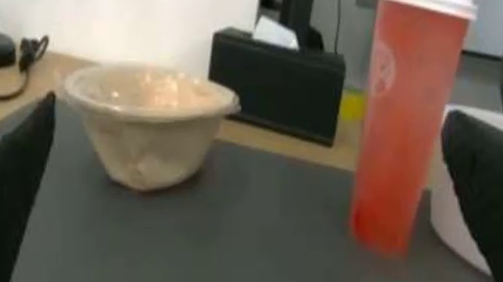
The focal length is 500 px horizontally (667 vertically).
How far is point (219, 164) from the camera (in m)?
0.59
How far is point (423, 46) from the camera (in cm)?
41.3
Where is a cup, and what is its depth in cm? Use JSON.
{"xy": [427, 10], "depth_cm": 40.6}
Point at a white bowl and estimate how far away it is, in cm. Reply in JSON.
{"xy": [151, 117], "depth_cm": 42.3}
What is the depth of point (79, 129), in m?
0.61
